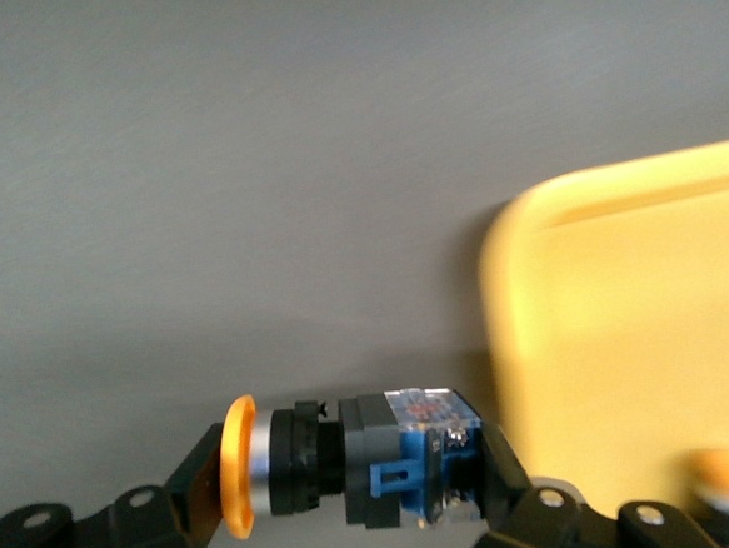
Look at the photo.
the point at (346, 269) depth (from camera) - 22.2 centimetres
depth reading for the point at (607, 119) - 22.1 centimetres
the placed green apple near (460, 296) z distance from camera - not in this picture
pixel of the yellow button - (351, 474)
